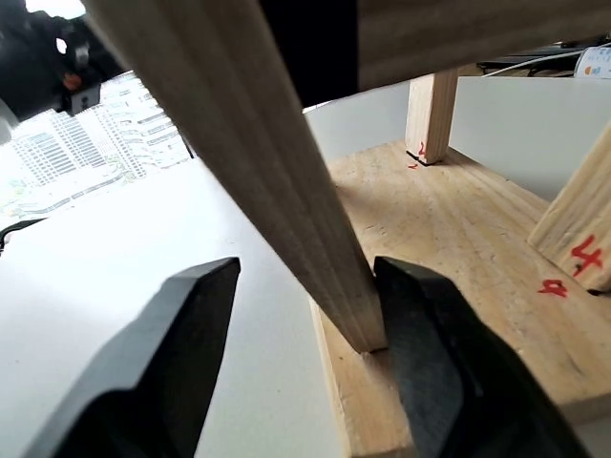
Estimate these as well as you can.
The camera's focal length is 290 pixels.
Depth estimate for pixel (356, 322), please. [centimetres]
10.7 centimetres
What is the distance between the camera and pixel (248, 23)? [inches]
1.6 inches
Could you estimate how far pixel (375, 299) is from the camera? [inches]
3.9 inches
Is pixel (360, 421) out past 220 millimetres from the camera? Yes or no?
No
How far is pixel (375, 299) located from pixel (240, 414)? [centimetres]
9.1 centimetres
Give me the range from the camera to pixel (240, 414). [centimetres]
13.8 centimetres
